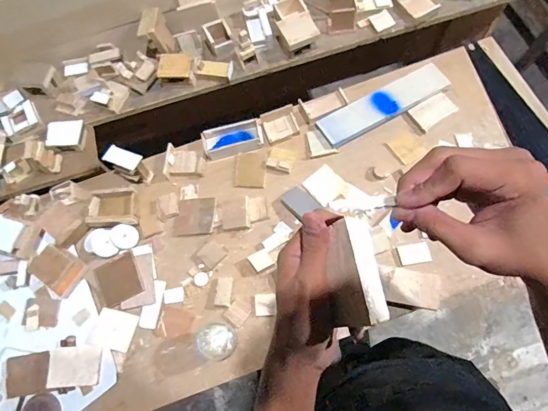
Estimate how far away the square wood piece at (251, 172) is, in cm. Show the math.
Opposite edges: (250, 152), (250, 188)
Physical size ≈ 8.1 cm
Apparent size = 188 - 152 = 36 px
Focal length ≈ 370 px
Depth = focal length × physical size / apparent size = 370 × 8.1 / 36 = 83.2 cm
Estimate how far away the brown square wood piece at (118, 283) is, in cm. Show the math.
Opposite edges: (97, 296), (140, 273)
Physical size ≈ 9.9 cm
Apparent size = √((140 - 97)² + (296 - 273)²) = 49 px
Depth = focal length × physical size / apparent size = 370 × 9.9 / 49 = 74.8 cm
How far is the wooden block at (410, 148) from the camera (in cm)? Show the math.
Opposite edges: (395, 157), (421, 136)
Physical size ≈ 7.5 cm
Apparent size = √((421 - 395)² + (157 - 136)²) = 33 px
Depth = focal length × physical size / apparent size = 370 × 7.5 / 33 = 84.1 cm
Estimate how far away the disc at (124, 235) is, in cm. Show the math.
Opposite edges: (110, 236), (139, 236)
Physical size ≈ 6.3 cm
Apparent size = 139 - 110 = 29 px
Depth = focal length × physical size / apparent size = 370 × 6.3 / 29 = 80.4 cm
